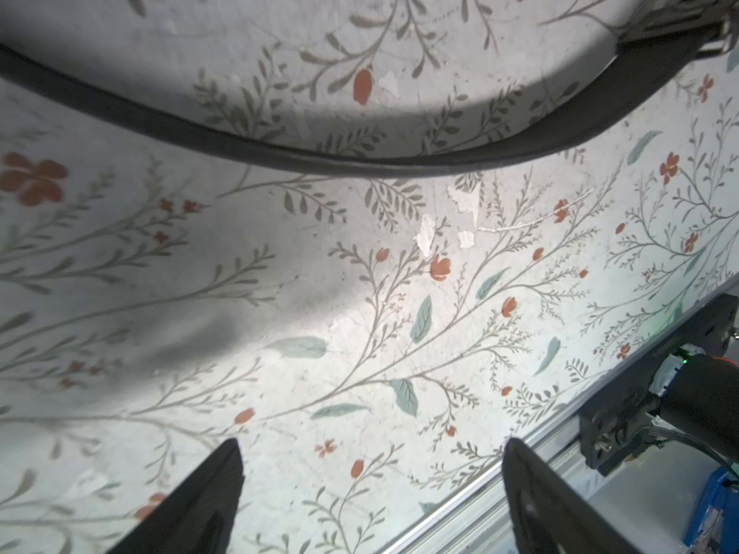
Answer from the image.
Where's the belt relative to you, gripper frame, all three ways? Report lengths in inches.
5.3 in to the right / 4.6 in up / 3.8 in forward
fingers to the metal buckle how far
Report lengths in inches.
Approximately 8.2 in
